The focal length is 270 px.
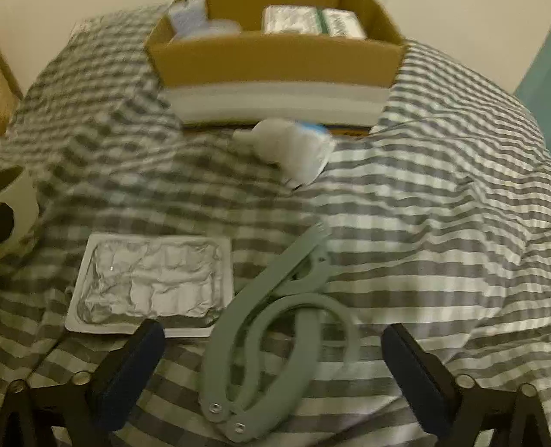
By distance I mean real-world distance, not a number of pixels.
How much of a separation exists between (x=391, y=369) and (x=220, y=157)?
18.0 cm

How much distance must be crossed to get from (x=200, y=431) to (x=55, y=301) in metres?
0.11

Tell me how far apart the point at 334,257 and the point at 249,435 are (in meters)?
0.11

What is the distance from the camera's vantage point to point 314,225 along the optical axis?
172 mm

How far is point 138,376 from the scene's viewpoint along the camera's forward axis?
0.07 meters

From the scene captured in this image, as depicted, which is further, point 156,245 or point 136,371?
point 156,245

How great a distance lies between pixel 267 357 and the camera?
0.11 metres

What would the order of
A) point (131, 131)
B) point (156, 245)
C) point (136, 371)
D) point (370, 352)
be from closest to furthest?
point (136, 371)
point (370, 352)
point (156, 245)
point (131, 131)

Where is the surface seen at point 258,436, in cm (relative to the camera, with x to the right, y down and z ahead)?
(-0.6, 8.1, 7.7)

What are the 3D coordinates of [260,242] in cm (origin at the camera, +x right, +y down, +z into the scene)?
(-0.9, 1.2, 16.1)

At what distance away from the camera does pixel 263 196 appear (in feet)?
0.62

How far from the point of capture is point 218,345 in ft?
0.34

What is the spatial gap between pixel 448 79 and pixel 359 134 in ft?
0.69

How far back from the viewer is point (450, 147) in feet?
0.72

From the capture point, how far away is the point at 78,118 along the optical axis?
215 millimetres

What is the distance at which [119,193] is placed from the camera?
0.17 metres

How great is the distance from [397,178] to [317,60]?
0.11 metres

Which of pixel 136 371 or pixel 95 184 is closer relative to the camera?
pixel 136 371

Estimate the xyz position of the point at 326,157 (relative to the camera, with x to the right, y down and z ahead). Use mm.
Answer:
(37, -49, 192)

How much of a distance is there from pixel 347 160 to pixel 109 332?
7.96 inches

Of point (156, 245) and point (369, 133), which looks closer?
point (156, 245)

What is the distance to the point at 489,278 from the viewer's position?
0.15m

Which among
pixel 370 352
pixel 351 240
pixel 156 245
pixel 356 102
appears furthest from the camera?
pixel 356 102
